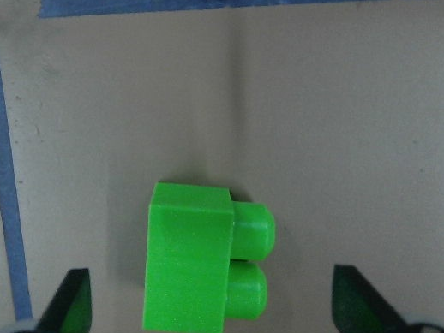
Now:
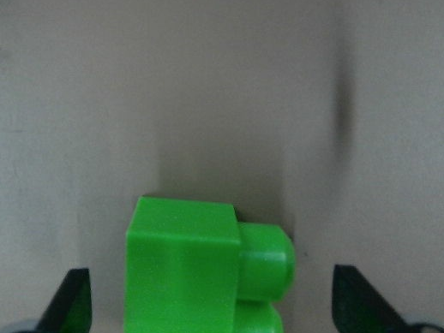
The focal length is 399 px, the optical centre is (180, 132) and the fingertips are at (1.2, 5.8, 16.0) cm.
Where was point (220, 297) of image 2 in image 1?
[218, 255]
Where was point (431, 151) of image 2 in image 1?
[381, 148]
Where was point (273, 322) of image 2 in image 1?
[259, 279]
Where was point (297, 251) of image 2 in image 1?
[278, 224]
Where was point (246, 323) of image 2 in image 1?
[238, 277]
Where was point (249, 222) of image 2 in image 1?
[240, 201]
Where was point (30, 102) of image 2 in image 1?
[73, 108]
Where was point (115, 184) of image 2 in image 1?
[137, 172]
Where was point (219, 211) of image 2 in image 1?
[217, 192]
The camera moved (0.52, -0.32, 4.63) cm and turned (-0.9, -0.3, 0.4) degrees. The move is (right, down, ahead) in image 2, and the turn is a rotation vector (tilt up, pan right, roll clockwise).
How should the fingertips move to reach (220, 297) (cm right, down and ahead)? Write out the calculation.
Same point in image 1: (218, 255)
Lens distortion: small
Corrected for the turn = (218, 255) rotated by (0.9, 0.3, -0.4) degrees = (221, 248)
Disparity in y = 248 - 297 = -49 px
Pixels from centre = 248 - 132 = 116 px
Depth = (focal length * move down - pixels from centre * move ahead) / disparity = (399 * (-0.32) - 116 * 4.63) / (-49) = (-127.68 - 537.08) / (-49) = -664.76 / (-49) = 13.6 cm
Right of the camera = (x - centre x) * depth / focal length = (220 - 180) * 13.6 / 399 = 1.4 cm
Down from the camera = (y - centre y) * depth / focal length = (297 - 132) * 13.6 / 399 = 5.6 cm
Offset = (right, down, depth) - fingertips = (1.4, 5.6, 13.6) - (1.2, 5.8, 16.0) = (0.2, -0.2, -2.4) cm
Between the fingers? yes
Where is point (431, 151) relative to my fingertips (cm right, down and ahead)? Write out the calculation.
Same point in image 1: (381, 148)
Lens distortion: small
Corrected for the turn = (381, 148) rotated by (0.9, 0.3, -0.4) degrees = (384, 140)
Disparity in x = 384 - 431 = -47 px
Pixels from centre = 384 - 180 = 204 px
Depth = (focal length * move right - pixels from centre * move ahead) / disparity = (399 * 0.52 - 204 * 4.63) / (-47) = (207.48 - 944.52) / (-47) = -737.04 / (-47) = 15.7 cm
Right of the camera = (x - centre x) * depth / focal length = (431 - 180) * 15.7 / 399 = 9.9 cm
Down from the camera = (y - centre y) * depth / focal length = (151 - 132) * 15.7 / 399 = 0.7 cm
Offset = (right, down, depth) - fingertips = (9.9, 0.7, 15.7) - (1.2, 5.8, 16.0) = (8.7, -5.1, -0.3) cm
Between the fingers? no
